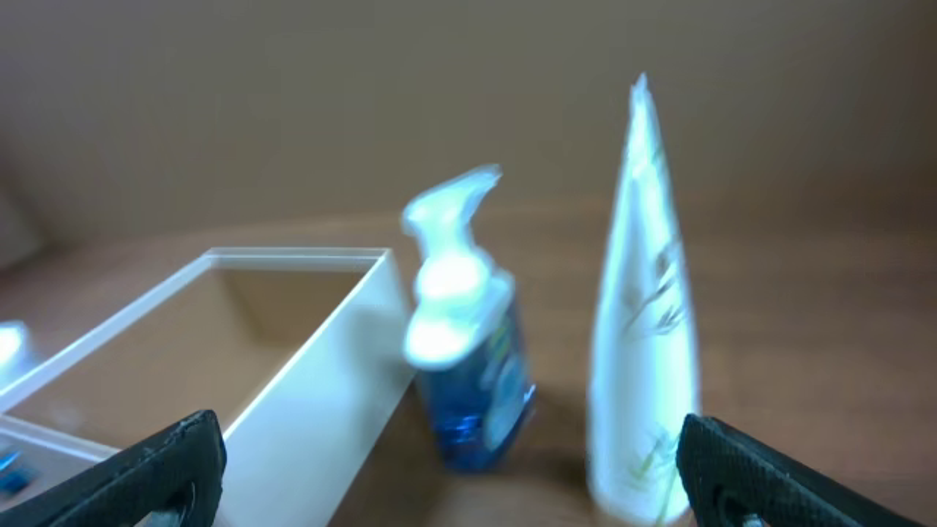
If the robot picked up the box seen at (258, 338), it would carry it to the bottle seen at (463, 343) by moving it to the right in the frame.
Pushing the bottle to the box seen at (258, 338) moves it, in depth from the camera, farther
